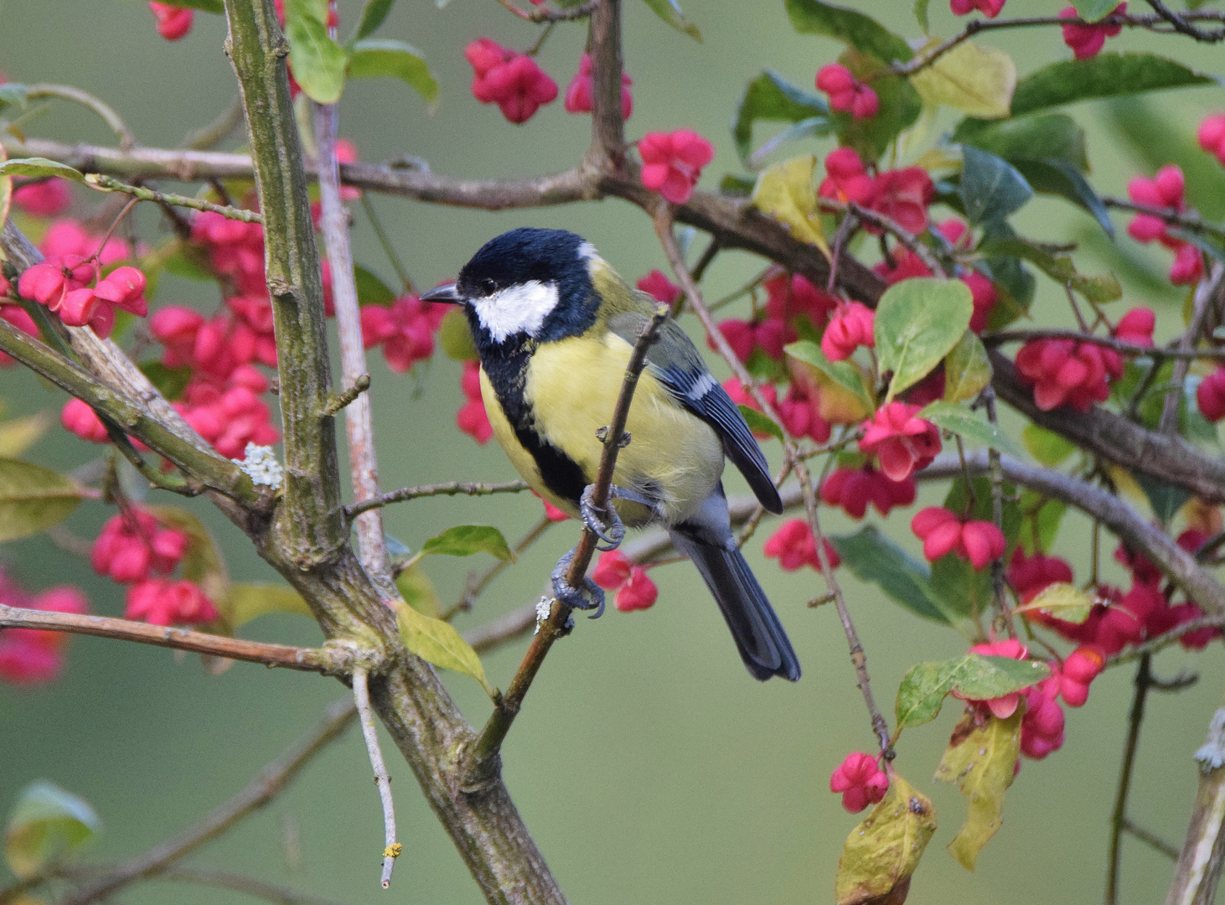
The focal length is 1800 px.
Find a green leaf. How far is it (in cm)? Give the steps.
Location: (1100, 81)
Edge pixels: (1012, 95), (1213, 79)
Size in the image = √((1213 - 1012)² + (95 - 79)²) = 202 px
Actual size ≈ 4.6 cm
Depth = focal length × actual size / size in the image = 1800 × 4.6 / 202 = 41.0 cm
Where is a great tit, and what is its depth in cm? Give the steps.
Location: (576, 393)
Edge pixels: (488, 243), (797, 676)
Size in the image = √((797 - 488)² + (676 - 243)²) = 532 px
Actual size ≈ 12.7 cm
Depth = focal length × actual size / size in the image = 1800 × 12.7 / 532 = 43.0 cm
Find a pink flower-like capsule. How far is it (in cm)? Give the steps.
Location: (865, 491)
Edge pixels: (821, 488), (915, 493)
Size in the image = √((915 - 821)² + (493 - 488)²) = 94 px
Actual size ≈ 2.1 cm
Depth = focal length × actual size / size in the image = 1800 × 2.1 / 94 = 40.2 cm
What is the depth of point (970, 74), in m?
0.399
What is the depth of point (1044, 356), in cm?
39.7
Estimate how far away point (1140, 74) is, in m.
0.404
